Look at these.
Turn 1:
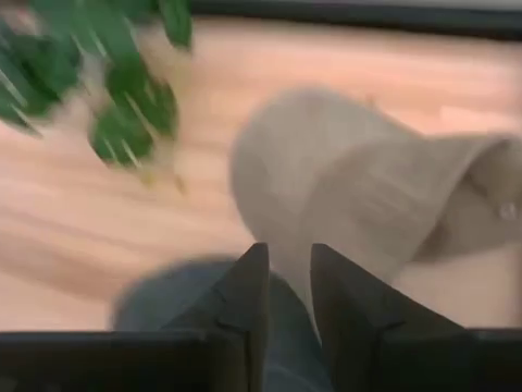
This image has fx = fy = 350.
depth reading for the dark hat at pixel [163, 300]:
24.4 cm.
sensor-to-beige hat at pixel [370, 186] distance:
20.1 cm.
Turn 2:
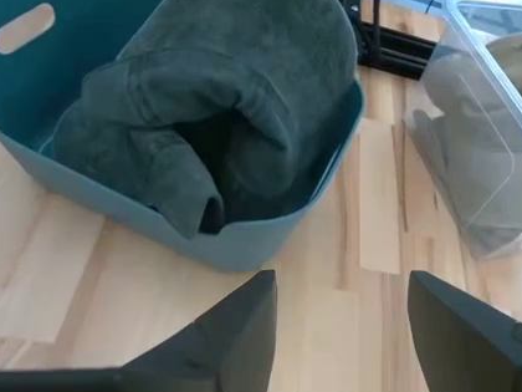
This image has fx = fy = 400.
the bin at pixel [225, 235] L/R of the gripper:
Left.
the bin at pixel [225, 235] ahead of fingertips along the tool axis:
16.3 cm.
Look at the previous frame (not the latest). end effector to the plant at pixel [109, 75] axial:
18.1 cm.
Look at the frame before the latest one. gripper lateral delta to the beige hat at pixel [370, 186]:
Right: 5.3 cm.
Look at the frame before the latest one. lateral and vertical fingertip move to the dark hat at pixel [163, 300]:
Left: 7.6 cm, down: 9.6 cm.
